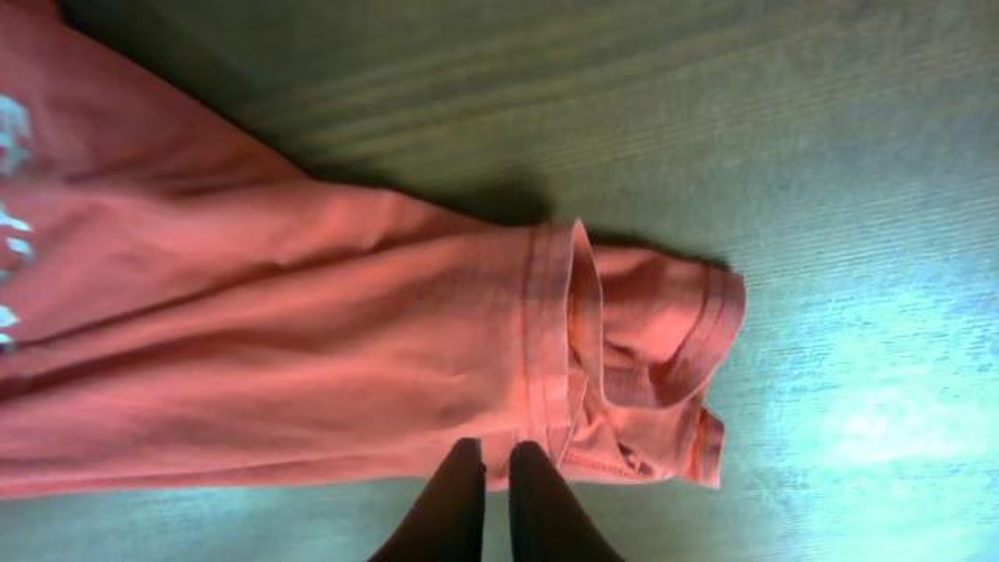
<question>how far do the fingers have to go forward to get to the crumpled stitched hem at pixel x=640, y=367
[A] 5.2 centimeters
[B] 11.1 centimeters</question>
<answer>[B]</answer>
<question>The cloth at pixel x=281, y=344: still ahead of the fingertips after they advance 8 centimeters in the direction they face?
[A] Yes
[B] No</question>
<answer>[A]</answer>
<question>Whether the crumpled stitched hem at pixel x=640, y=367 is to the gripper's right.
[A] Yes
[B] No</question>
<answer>[A]</answer>
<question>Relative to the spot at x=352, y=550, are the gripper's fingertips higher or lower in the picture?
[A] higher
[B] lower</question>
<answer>[A]</answer>
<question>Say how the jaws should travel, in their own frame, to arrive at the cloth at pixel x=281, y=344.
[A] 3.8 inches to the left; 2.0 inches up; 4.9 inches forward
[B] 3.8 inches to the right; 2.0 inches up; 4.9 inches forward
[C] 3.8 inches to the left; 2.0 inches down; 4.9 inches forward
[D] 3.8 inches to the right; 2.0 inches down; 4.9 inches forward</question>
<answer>[C]</answer>
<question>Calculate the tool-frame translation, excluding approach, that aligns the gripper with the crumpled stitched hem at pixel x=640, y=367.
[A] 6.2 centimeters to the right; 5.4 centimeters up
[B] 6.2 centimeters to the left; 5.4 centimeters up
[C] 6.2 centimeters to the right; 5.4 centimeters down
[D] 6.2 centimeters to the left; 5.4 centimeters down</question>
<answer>[C]</answer>
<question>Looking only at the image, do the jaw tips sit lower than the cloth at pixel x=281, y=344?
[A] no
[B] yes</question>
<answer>[B]</answer>
